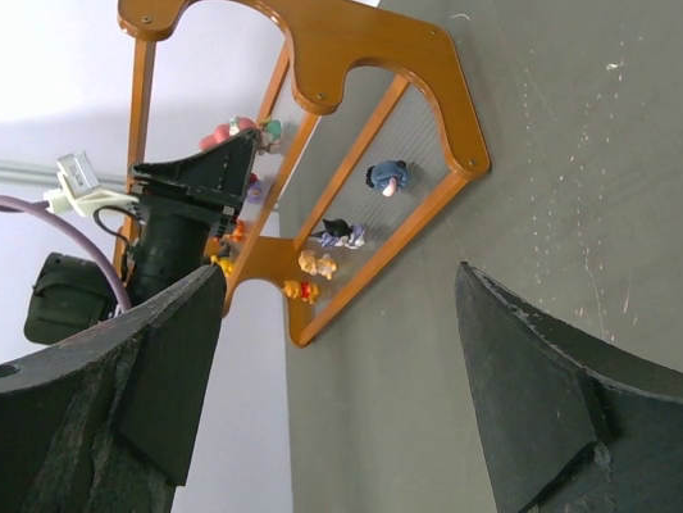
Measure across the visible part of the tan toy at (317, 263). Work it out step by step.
Physical size ≈ 5.4 cm
Opposite edges: (299, 260), (337, 268)
Size in the image = sqrt((337 - 299)^2 + (268 - 260)^2) = 39 px
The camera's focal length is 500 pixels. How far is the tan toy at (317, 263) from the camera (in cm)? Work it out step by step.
Depth = focal length * physical size / size in the image = 500 * 5.4 / 39 = 69.2 cm
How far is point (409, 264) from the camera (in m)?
0.55
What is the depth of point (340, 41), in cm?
44.2
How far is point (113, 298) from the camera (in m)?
0.41
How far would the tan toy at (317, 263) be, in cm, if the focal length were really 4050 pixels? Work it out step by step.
Depth = focal length * physical size / size in the image = 4050 * 5.4 / 39 = 560.8 cm
